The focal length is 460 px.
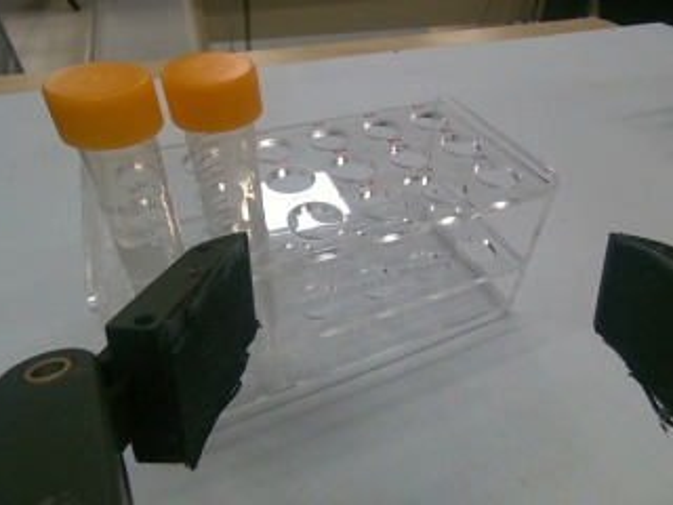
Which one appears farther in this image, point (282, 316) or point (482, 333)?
point (482, 333)

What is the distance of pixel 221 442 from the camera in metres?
0.166

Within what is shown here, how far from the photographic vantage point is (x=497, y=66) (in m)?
0.438

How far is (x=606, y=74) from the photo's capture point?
1.404ft

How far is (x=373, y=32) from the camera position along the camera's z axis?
5.323 ft

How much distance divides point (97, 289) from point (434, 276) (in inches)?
4.64

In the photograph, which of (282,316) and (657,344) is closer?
(657,344)

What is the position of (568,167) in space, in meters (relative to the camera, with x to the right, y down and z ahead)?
(0.161, -0.059, 0.303)

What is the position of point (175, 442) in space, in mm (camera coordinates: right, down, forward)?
(-23, 28, 68)

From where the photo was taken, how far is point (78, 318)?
209 millimetres

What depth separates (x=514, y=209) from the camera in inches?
10.55

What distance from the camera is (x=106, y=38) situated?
98.89 inches

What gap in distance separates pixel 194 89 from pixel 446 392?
14.1 centimetres

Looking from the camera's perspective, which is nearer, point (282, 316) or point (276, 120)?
point (282, 316)

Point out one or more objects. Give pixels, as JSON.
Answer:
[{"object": "clear plastic rack", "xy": [396, 211]}]

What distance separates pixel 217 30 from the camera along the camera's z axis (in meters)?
1.480

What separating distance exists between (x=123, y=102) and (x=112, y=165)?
0.014 metres

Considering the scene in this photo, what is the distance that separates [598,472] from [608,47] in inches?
20.04
